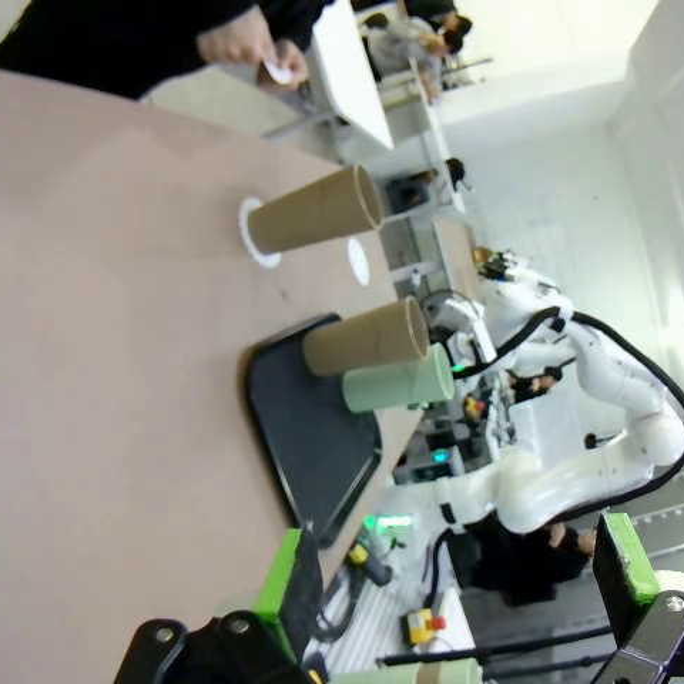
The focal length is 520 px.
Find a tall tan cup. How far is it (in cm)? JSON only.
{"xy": [341, 205], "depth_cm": 59.0}
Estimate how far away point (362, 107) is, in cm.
144.0
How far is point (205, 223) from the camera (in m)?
0.543
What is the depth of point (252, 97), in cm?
259.2
